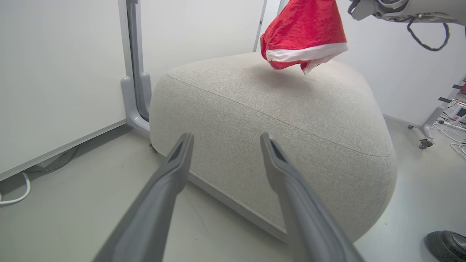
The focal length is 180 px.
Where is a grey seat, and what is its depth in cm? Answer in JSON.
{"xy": [291, 109], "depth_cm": 32.6}
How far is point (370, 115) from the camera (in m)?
0.35
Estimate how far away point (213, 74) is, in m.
0.42
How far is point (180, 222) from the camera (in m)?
0.46
